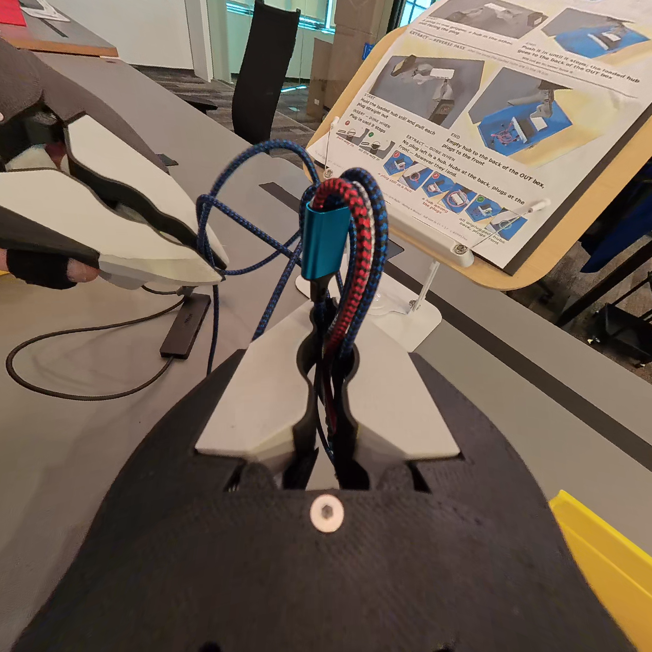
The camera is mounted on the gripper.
**Compute the depth difference, the slim black rectangular USB hub located at <185, 324> minus the printed instruction sheet located at <494, 141>. No need to be exact. Answer in a sentence.**
Along the optical axis, the slim black rectangular USB hub located at <185, 324> is offset behind the printed instruction sheet located at <494, 141> by 66 mm.

**So how far away from us is the grey table located at <88, 441> in this picture? No need to be exact. Answer in a sentence.**
The distance between the camera and the grey table located at <88, 441> comes out to 263 mm.

**Tell me if pixel <413, 339> is nearer to the camera than 500 mm. Return a boolean.**
True

